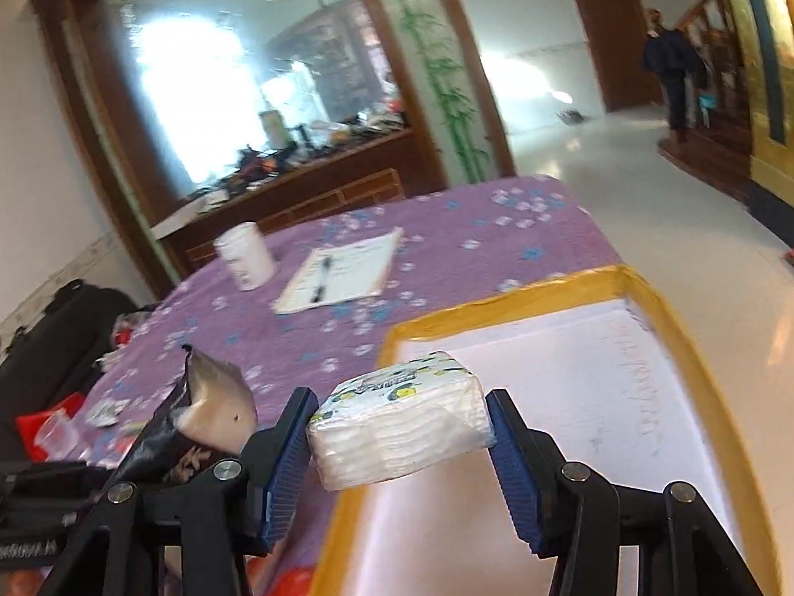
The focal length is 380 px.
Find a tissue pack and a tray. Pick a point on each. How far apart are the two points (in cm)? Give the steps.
Tissue pack: at (404, 426), depth ≈ 10.1 cm
Tray: at (652, 416), depth ≈ 20.7 cm
Difference in the image plane ≈ 17.6 cm
Depth difference = 20.7 − 10.1 = 10.6 cm
Total distance = √(difference in the image plane² + depth difference²) = √(17.6² + 10.6²) = 20.5 cm
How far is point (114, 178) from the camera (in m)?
1.460
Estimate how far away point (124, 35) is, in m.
1.162
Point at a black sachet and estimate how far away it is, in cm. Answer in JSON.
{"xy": [186, 426], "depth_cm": 14.5}
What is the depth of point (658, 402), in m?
0.213
